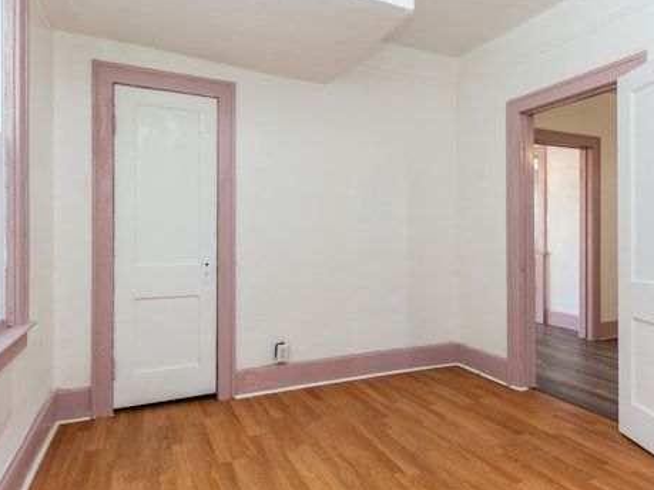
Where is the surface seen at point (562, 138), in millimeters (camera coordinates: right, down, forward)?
(2415, -1086, 4416)

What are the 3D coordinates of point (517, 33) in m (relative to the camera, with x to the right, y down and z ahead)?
(1.42, -1.57, 3.22)

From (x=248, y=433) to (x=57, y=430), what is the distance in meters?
1.09

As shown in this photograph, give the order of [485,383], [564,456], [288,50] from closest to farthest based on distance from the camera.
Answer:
[564,456]
[288,50]
[485,383]

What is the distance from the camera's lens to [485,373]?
3473mm

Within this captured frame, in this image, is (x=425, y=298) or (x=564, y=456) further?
(x=425, y=298)

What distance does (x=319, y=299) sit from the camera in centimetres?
337

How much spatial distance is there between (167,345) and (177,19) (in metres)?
1.97

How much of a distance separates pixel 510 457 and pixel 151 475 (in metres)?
1.75

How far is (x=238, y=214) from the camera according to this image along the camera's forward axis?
310cm

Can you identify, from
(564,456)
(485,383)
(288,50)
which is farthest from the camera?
(485,383)

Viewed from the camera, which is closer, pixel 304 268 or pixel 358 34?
pixel 358 34

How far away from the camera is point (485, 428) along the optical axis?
2.52 m

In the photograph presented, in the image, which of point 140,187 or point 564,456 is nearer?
point 564,456

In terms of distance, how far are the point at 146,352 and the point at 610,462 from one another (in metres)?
2.72

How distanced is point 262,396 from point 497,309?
191 centimetres

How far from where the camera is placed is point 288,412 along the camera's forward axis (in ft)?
9.16

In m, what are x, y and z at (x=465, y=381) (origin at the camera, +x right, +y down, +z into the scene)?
(1.08, 1.06, 3.36)

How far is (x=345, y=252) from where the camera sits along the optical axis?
3440 millimetres

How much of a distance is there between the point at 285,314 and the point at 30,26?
2.19 meters

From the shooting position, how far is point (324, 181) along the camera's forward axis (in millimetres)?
3367

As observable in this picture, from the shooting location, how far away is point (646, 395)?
221cm

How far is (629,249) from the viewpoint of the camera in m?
2.32
